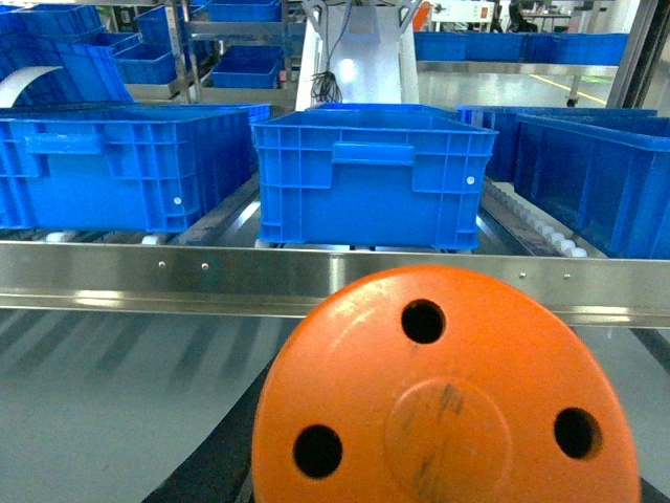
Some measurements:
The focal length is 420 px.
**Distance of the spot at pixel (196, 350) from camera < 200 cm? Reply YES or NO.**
YES

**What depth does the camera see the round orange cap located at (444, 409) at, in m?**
0.068 m

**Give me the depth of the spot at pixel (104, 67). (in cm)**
123.7 cm

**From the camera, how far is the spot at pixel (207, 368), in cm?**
88.2 cm

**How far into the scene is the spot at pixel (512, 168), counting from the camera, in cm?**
97.0 cm

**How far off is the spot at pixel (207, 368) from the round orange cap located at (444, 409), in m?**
0.890 m

